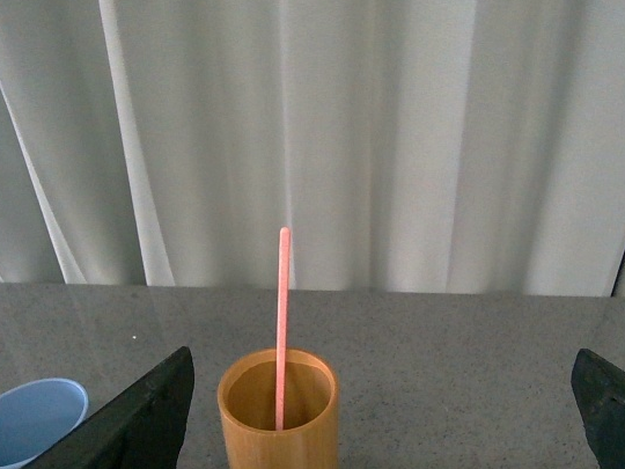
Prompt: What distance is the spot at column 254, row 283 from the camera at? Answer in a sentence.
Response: The camera is 27.4 inches from the spot at column 254, row 283.

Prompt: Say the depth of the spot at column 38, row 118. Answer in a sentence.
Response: The camera is 21.7 inches from the spot at column 38, row 118.

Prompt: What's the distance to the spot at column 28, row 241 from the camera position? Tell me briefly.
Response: About 26.5 inches.

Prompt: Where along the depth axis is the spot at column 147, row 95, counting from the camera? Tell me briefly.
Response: Approximately 20.8 inches.

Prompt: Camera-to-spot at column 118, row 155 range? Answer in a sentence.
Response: That's 24.3 inches.

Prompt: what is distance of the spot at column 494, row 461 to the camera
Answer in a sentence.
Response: That's 15.3 inches.

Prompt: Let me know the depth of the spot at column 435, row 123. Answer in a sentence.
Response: It's 20.5 inches away.

